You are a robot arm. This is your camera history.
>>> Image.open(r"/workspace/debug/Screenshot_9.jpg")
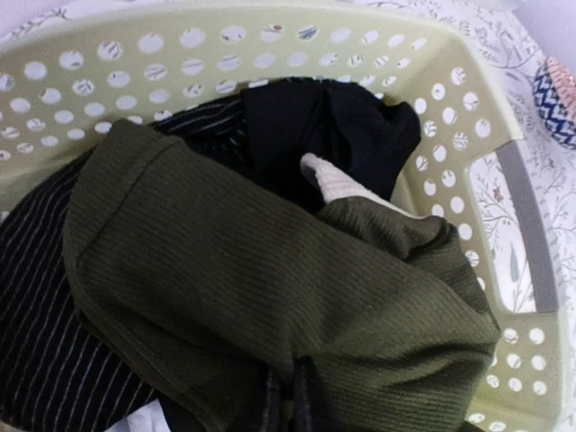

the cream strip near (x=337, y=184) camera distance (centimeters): 11.1
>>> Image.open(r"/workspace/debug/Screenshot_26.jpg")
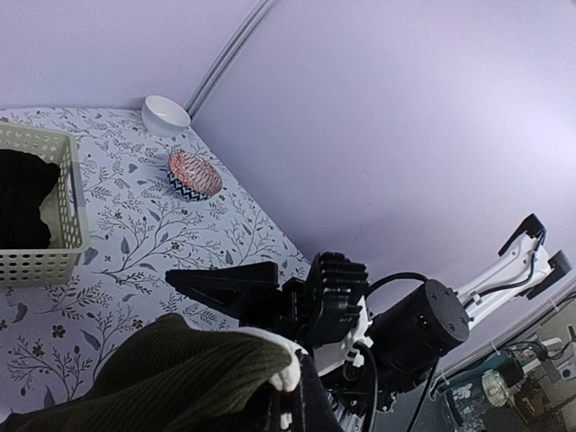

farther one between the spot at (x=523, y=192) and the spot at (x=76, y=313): spot at (x=523, y=192)
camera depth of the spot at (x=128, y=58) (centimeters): 54.1
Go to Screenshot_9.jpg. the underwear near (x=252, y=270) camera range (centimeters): 9.0
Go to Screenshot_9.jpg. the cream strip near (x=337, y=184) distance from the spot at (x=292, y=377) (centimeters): 6.8
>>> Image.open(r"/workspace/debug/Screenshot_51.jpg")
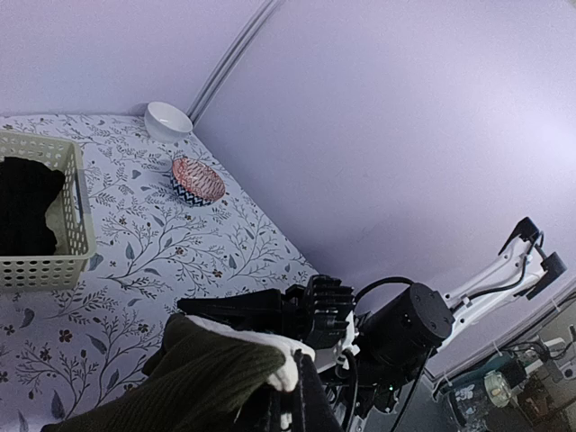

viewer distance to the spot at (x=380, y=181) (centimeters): 66.9
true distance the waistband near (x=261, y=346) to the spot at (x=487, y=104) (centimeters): 68.5
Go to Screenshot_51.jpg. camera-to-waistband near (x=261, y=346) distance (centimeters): 7.1
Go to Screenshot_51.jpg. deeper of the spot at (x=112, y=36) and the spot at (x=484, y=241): spot at (x=484, y=241)
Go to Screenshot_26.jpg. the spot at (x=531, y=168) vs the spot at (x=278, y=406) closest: spot at (x=278, y=406)
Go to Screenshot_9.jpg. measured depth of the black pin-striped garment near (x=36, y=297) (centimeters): 8.7
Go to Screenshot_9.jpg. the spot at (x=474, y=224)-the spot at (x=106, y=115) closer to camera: spot at (x=106, y=115)
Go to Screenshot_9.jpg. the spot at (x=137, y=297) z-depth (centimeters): 8.8
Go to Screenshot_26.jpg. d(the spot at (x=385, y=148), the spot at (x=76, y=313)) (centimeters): 64.0
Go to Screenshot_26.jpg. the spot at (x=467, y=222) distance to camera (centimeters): 59.2
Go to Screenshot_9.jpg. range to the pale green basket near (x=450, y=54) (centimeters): 12.3
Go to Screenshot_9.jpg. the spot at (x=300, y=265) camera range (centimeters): 9.2
